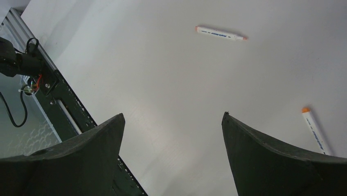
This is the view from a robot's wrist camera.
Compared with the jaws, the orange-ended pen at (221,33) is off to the right.
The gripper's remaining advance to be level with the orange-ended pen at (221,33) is 10.2 in.
